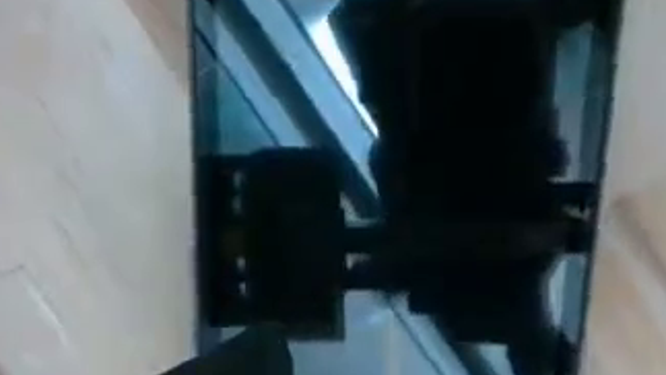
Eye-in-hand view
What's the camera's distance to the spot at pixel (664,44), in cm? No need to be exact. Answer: 13
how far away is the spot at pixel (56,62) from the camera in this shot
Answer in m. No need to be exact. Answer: 0.17
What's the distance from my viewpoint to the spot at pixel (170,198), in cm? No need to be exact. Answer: 16
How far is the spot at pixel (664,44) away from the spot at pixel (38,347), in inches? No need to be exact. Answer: 6
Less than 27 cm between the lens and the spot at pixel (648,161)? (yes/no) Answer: Yes
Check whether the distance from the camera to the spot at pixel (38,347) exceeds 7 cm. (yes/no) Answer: Yes
